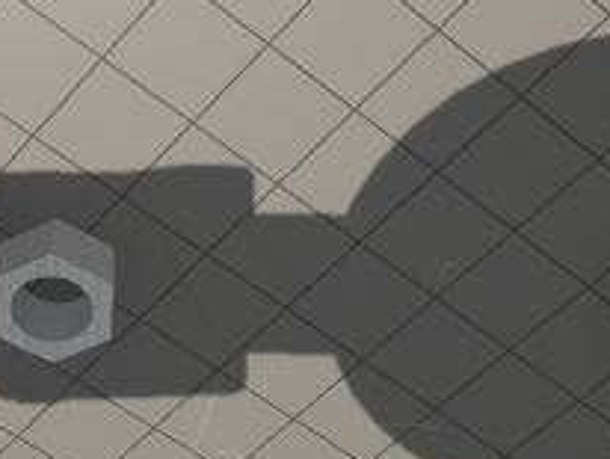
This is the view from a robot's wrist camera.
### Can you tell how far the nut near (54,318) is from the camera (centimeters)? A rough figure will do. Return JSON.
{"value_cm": 14}

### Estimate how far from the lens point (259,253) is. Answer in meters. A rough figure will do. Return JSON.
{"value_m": 0.14}

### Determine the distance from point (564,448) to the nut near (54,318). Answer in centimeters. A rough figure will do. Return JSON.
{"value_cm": 6}

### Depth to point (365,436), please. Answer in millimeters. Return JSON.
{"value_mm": 159}

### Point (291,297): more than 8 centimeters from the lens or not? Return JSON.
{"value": true}

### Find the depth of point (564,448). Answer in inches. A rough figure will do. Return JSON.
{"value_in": 6}

